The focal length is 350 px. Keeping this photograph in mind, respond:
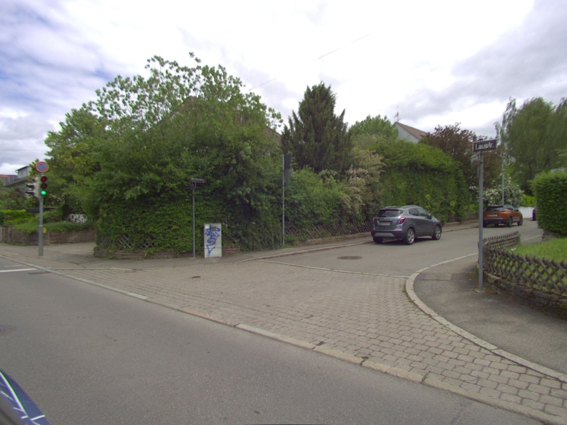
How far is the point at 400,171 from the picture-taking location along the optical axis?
21.2 meters

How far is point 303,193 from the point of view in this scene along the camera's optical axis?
49.5ft

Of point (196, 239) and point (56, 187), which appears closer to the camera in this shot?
point (196, 239)

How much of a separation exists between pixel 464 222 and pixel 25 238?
2973 centimetres

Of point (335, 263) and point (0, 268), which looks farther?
point (0, 268)

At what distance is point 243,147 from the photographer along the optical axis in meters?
12.1

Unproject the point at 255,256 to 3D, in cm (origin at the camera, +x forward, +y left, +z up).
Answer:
(1236, 97, -149)

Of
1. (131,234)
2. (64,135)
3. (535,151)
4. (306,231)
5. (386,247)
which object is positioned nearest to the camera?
(131,234)

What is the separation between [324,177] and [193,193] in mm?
8065

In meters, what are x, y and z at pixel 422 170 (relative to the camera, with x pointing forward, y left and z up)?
(22.72, -8.98, 2.63)

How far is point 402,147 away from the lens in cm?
2207

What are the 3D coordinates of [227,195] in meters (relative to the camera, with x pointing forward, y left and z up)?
(12.77, 2.01, 0.60)

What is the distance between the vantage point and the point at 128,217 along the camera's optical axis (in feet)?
41.1

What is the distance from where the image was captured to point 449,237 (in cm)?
1768

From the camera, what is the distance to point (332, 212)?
1653cm

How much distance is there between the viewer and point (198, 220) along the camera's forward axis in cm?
1255

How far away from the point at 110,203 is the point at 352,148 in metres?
12.5

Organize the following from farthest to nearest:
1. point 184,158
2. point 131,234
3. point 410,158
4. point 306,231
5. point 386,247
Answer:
1. point 410,158
2. point 306,231
3. point 386,247
4. point 131,234
5. point 184,158

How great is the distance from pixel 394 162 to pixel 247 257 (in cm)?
1200

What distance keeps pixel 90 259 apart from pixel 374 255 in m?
10.6

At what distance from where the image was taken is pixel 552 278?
5348 millimetres

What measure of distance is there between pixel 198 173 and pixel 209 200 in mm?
1036

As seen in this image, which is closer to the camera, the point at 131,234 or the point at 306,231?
the point at 131,234
